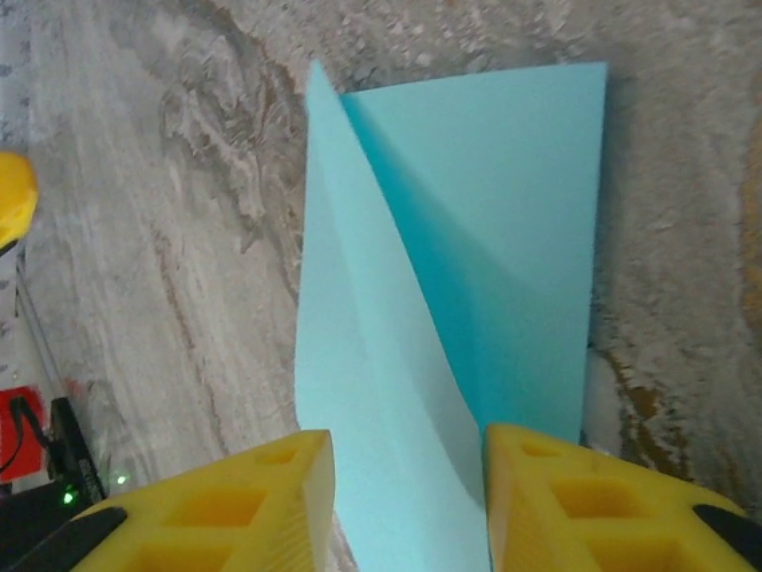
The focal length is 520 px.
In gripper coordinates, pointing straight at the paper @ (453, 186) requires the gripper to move up.
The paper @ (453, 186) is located 55 mm from the end effector's fingertips.
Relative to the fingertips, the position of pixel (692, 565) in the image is lower.
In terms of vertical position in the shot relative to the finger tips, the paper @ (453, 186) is further up.
